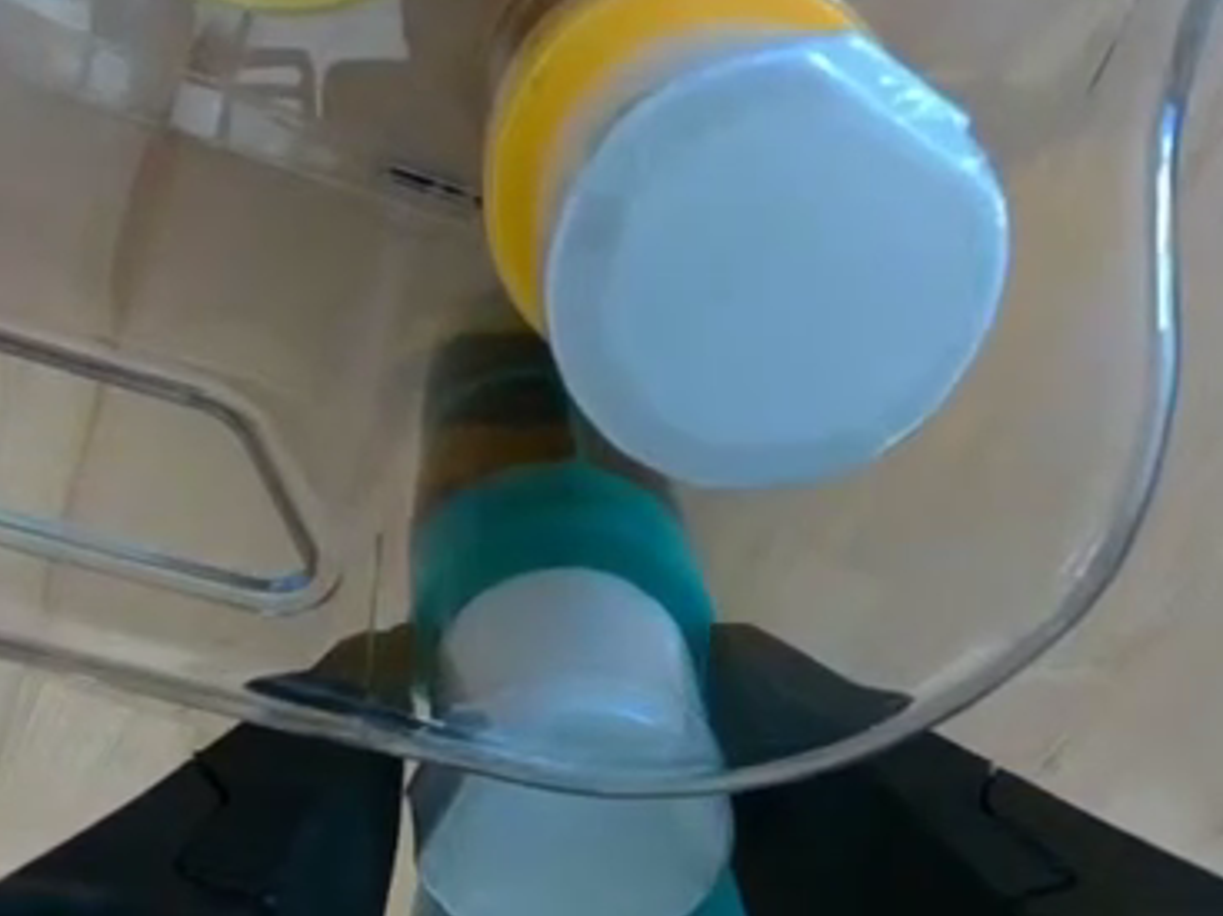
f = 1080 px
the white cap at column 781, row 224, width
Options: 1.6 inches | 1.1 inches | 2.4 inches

1.1 inches

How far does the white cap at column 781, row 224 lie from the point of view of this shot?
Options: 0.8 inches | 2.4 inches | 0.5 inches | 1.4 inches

2.4 inches

